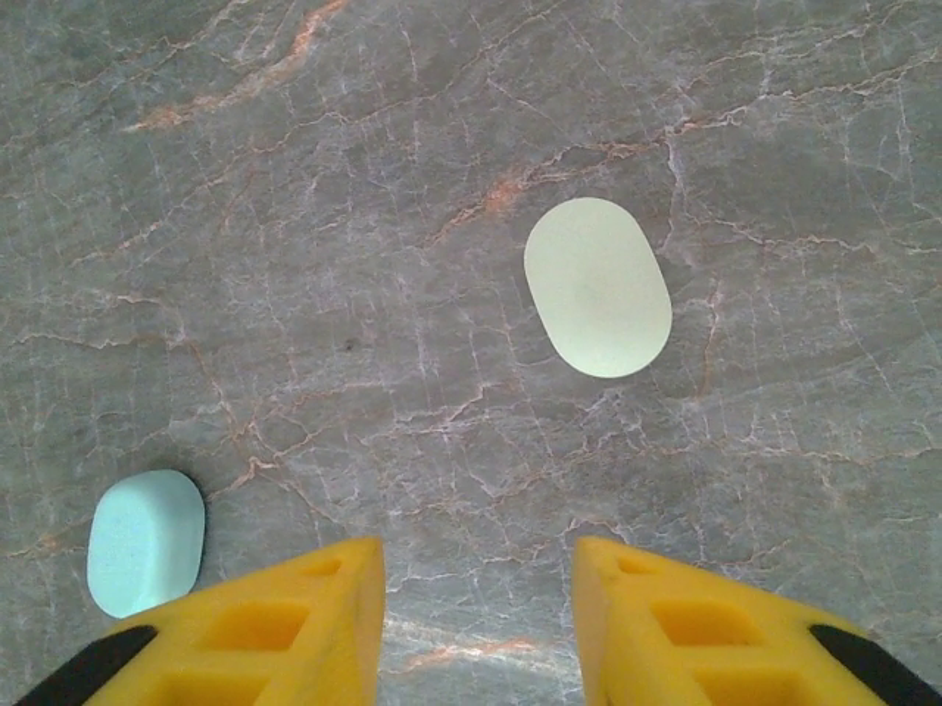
how far is the pale mint oval case at (149, 522) in front of gripper along the direction its pointing
I need it in cm. Tell me briefly.
Around 10.5 centimeters forward.
left or right of the jaws: the pale mint oval case at (149, 522)
Tell me briefly.
From what I can see, left.
